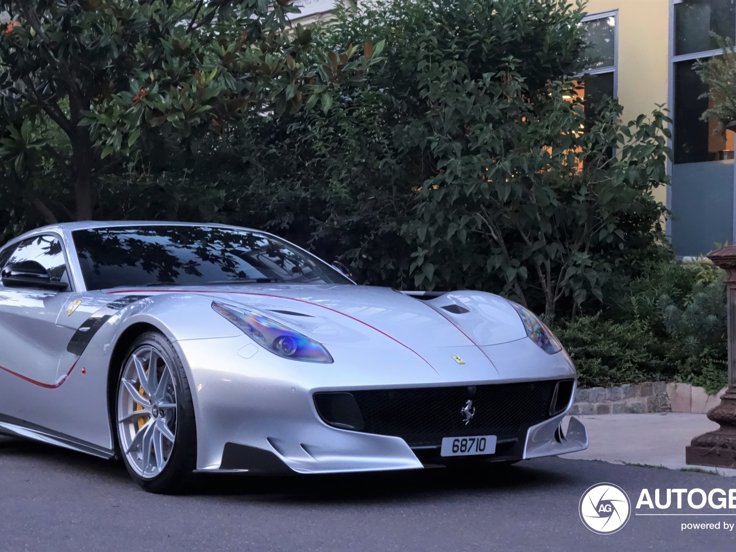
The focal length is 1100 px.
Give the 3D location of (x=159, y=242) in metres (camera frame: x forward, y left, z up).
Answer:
(6.23, 1.18, 0.19)

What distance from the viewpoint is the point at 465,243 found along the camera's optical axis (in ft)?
32.2

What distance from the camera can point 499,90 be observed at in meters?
10.1

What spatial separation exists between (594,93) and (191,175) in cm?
449

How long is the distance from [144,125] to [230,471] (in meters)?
4.02

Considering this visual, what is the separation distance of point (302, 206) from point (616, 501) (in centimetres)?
720

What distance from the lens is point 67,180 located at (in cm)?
1076

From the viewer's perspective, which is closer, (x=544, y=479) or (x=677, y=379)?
(x=544, y=479)

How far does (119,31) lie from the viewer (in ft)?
28.5

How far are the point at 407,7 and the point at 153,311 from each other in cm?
711

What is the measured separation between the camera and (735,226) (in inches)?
435

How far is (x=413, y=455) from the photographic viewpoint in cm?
466

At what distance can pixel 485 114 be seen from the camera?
32.0 feet

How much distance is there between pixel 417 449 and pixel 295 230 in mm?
7116

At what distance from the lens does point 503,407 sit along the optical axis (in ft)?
16.2

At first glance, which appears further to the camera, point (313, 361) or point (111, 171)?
point (111, 171)

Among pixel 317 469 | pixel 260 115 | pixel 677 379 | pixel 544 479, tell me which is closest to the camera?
pixel 317 469

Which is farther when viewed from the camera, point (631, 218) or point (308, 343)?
point (631, 218)

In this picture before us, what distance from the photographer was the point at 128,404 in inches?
205

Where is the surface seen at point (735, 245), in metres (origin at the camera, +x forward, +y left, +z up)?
(5.89, -1.94, 0.16)

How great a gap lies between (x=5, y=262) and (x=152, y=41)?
2874 millimetres

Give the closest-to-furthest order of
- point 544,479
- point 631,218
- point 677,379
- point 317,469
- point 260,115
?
point 317,469 → point 544,479 → point 677,379 → point 631,218 → point 260,115

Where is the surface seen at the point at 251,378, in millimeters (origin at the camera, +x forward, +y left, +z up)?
(4619, 490, -432)
